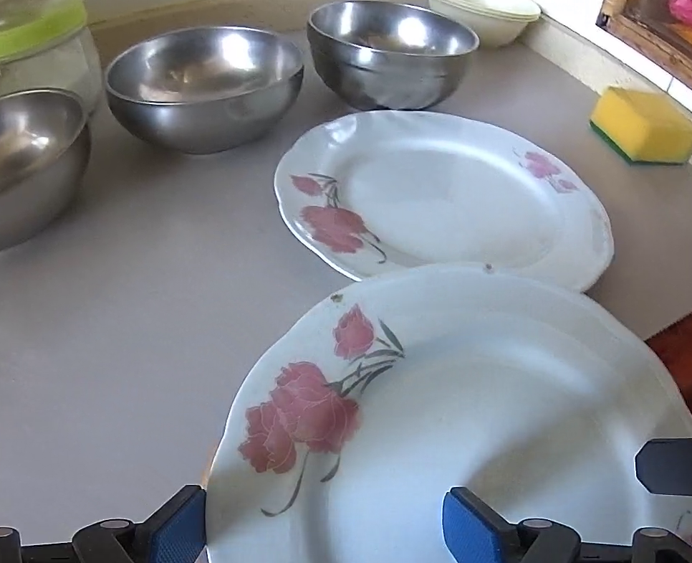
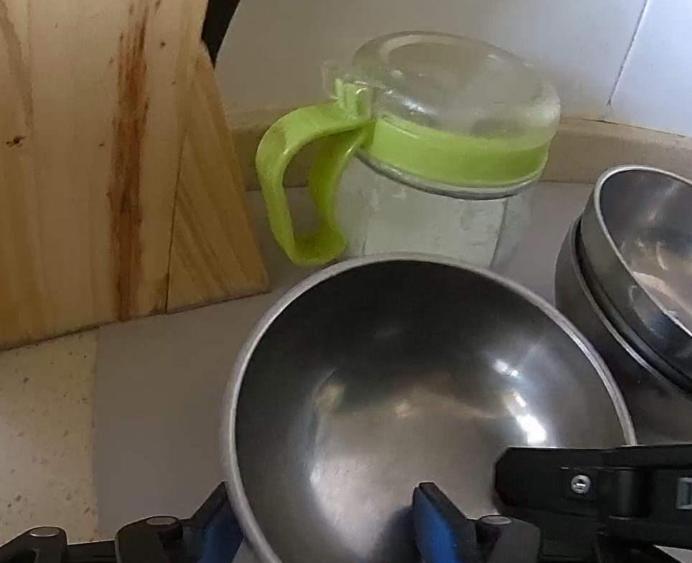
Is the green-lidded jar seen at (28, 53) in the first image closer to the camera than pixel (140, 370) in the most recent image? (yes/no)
no

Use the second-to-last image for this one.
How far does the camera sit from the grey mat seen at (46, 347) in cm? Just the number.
20.8

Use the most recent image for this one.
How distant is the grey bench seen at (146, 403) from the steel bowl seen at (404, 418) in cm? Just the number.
9.9

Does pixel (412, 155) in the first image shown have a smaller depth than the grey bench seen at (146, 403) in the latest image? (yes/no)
no

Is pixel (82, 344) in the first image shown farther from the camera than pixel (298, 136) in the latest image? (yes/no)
yes

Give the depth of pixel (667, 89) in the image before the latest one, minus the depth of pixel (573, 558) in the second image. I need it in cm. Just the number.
31.9

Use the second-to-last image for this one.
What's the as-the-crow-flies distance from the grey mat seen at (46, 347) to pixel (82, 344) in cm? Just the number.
1.8

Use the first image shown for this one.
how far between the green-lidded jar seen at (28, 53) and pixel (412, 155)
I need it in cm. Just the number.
25.0

